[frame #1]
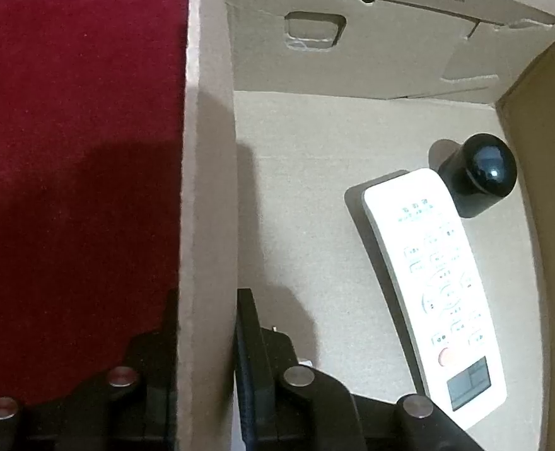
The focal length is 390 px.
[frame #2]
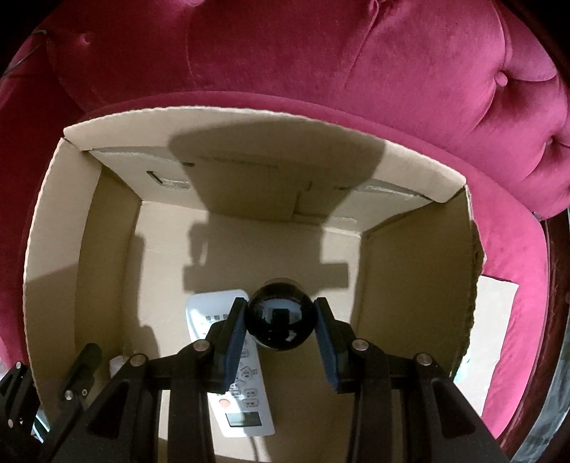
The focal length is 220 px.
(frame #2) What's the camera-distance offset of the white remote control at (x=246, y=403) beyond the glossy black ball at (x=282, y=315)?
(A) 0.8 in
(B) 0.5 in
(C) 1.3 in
C
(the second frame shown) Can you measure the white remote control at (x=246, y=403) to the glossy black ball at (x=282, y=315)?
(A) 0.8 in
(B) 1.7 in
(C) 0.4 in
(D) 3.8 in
D
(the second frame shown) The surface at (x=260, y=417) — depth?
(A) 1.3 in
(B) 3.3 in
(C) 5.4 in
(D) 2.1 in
C
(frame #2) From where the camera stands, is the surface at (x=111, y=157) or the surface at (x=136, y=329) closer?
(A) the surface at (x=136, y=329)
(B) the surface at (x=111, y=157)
B
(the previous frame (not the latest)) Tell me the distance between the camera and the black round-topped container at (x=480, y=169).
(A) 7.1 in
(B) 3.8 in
A
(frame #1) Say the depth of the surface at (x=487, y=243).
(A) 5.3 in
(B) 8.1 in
B
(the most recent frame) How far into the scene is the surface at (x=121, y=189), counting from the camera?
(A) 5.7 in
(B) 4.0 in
A
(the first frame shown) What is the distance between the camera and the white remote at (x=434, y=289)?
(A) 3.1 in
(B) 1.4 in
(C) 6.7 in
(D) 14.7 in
C
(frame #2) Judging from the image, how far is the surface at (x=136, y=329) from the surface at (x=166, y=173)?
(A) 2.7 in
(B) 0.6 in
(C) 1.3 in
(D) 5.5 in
D
